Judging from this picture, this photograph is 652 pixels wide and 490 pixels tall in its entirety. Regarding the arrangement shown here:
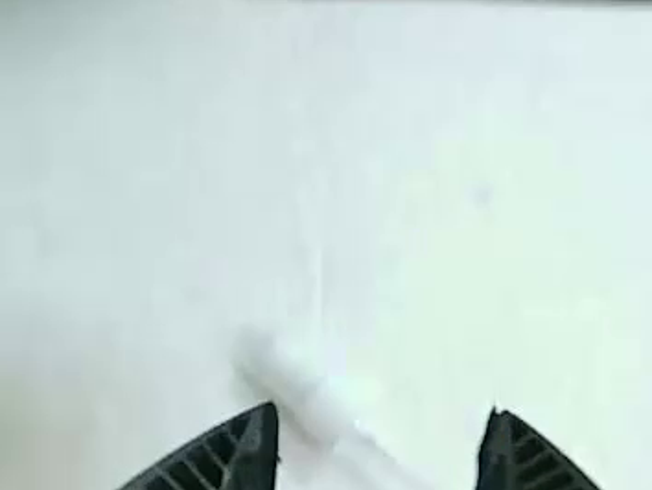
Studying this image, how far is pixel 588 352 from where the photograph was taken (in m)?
0.31

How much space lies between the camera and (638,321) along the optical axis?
31.6cm

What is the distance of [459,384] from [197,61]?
0.17 meters

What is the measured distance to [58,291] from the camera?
29.3cm

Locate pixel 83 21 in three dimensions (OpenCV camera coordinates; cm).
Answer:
(-9.8, -9.0, 34.5)

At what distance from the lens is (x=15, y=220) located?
302 millimetres

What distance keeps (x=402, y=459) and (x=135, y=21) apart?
206 millimetres

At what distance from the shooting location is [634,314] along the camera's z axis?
31.7 cm

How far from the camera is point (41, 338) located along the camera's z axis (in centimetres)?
28.5

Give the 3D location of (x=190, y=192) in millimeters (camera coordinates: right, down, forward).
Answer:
(-51, -20, 317)

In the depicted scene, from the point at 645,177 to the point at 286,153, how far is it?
146mm

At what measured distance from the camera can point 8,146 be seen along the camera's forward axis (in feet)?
1.03

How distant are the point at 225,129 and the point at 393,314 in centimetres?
9.8

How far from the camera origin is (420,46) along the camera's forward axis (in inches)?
14.18

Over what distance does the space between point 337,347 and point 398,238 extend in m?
0.05

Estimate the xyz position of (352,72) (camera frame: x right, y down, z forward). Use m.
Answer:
(0.011, -0.070, 0.350)

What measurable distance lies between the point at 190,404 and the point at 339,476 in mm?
56

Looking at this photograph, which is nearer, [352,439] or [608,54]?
[352,439]

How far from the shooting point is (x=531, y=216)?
13.01 inches
